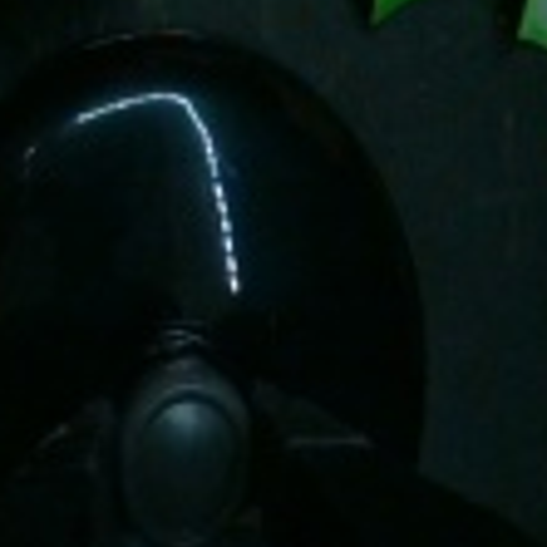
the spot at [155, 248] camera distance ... 144 mm.
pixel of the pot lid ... [125, 209]
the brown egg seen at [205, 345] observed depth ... No brown egg in this image.
